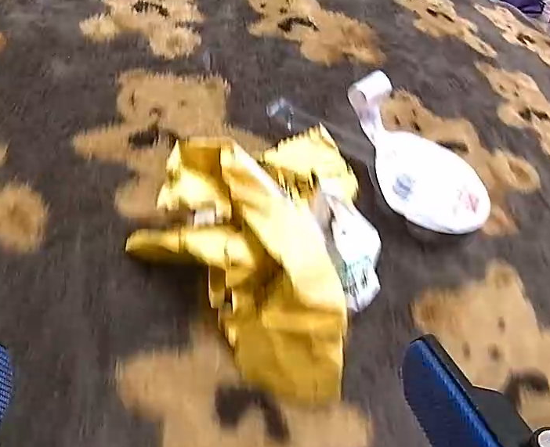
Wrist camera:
Looking through the camera, the point at (123,341) is about 17.9cm away.
Looking through the camera, the point at (42,268) is about 19.1cm away.
Looking through the camera, the point at (279,227) is about 16.2cm away.
